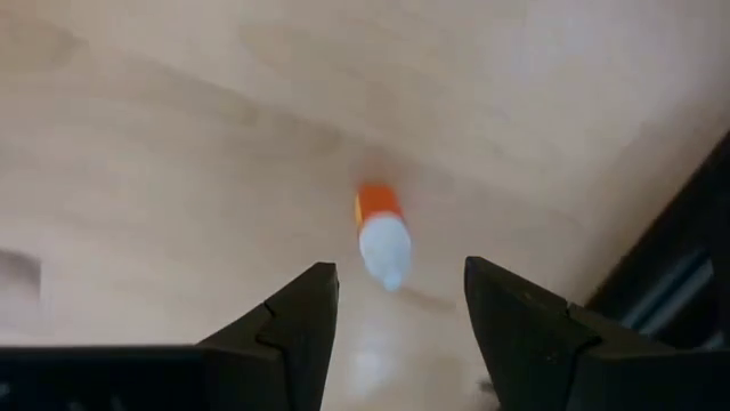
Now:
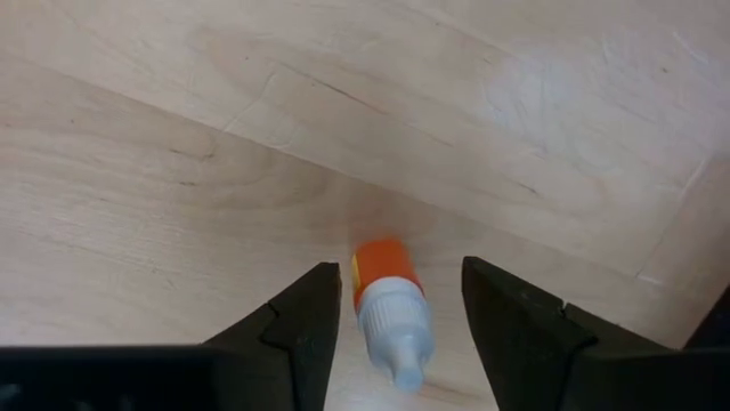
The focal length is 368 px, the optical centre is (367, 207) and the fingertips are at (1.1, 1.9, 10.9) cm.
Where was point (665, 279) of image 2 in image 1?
[597, 222]
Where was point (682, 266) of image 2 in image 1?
[611, 212]
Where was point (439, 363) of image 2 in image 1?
[412, 274]
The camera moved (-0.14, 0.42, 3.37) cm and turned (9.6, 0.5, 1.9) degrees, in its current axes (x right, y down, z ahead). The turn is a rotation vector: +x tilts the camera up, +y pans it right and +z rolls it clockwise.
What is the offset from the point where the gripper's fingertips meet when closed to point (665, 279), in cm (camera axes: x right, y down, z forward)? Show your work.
In image 1: (597, 222)
Lens distortion: small
With the camera's turn undone = (597, 222) rotated by (-9.6, -0.5, -1.9) degrees = (598, 277)
Disparity in x = 598 - 665 = -67 px
Pixels from centre = 598 - 367 = 231 px
Depth = (focal length * move right - pixels from centre * move ahead) / disparity = (368 * (-0.14) - 231 * 3.37) / (-67) = (-51.52 - 778.47) / (-67) = -829.99 / (-67) = 12.4 cm
Right of the camera: about 10.2 cm
Down from the camera: about 2.4 cm
Offset = (right, down, depth) - fingertips = (10.2, 2.4, 12.4) - (1.1, 1.9, 10.9) = (9.1, 0.5, 1.5) cm
If I closed now, would that point be between the fingertips? no
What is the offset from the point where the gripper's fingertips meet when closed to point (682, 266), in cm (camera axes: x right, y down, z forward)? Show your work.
In image 1: (611, 212)
Lens distortion: small
With the camera's turn undone = (611, 212) rotated by (-9.6, -0.5, -1.9) degrees = (611, 266)
Disparity in x = 611 - 682 = -71 px
Pixels from centre = 611 - 367 = 244 px
Depth = (focal length * move right - pixels from centre * move ahead) / disparity = (368 * (-0.14) - 244 * 3.37) / (-71) = (-51.52 - 822.28) / (-71) = -873.8 / (-71) = 12.3 cm
Right of the camera: about 10.7 cm
Down from the camera: about 2.0 cm
Offset = (right, down, depth) - fingertips = (10.7, 2.0, 12.3) - (1.1, 1.9, 10.9) = (9.6, 0.1, 1.4) cm
If I closed now, would that point be between the fingertips? no
